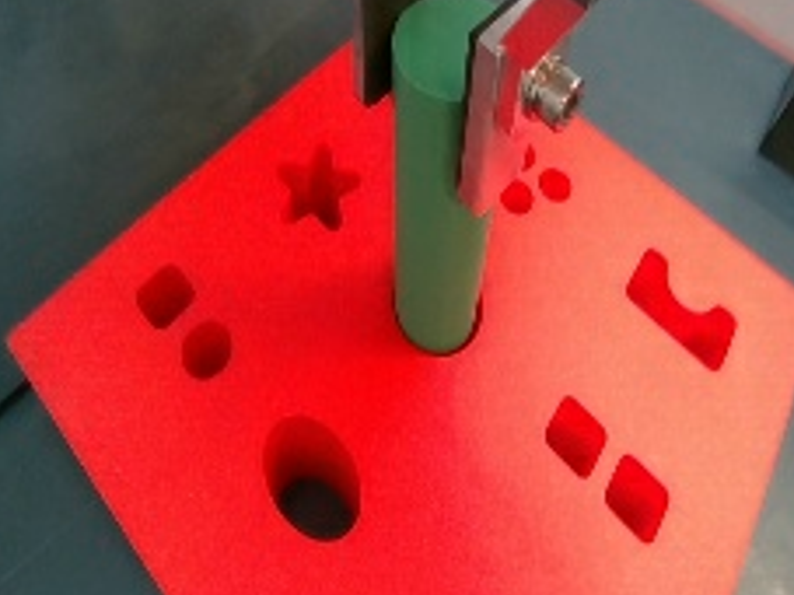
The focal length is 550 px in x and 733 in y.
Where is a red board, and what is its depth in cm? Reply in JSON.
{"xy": [578, 488], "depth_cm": 18.8}
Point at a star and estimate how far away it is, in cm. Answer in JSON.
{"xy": [316, 190], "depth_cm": 26.0}
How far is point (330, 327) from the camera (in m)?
0.21
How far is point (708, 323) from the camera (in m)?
0.23
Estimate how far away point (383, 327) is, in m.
0.21
